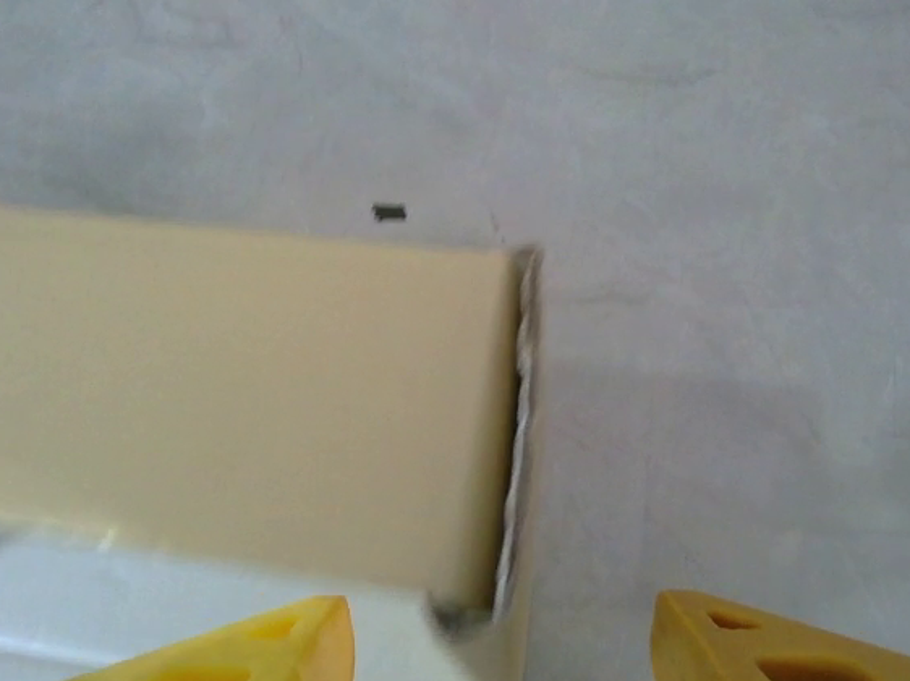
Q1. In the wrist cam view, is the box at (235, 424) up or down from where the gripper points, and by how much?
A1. Up by 0.043 m.

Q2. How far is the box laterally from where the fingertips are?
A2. Left by 0.026 m.

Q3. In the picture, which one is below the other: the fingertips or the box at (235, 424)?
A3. The fingertips.

